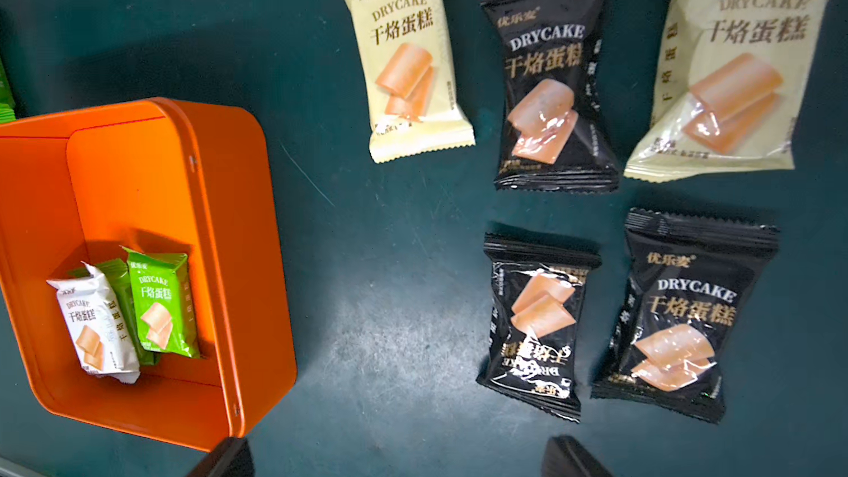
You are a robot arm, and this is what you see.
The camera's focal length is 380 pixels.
The black cookie packet at <699, 260>, when compared with the orange storage box at <147, 176> in the photo, sits on the right.
Relative to the black cookie packet at <699, 260>, the white packet at <106, 353> is on the left in the image.
The way the black cookie packet at <699, 260> must go, vertically in the frame, to land at the orange storage box at <147, 176> is up.
